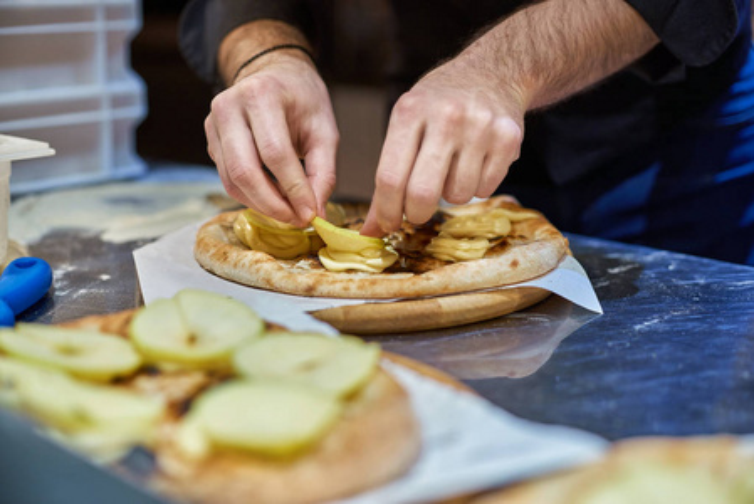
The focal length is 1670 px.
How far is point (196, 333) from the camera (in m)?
0.91
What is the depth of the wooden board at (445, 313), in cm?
103.9
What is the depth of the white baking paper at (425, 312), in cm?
109.5
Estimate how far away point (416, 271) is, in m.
1.12
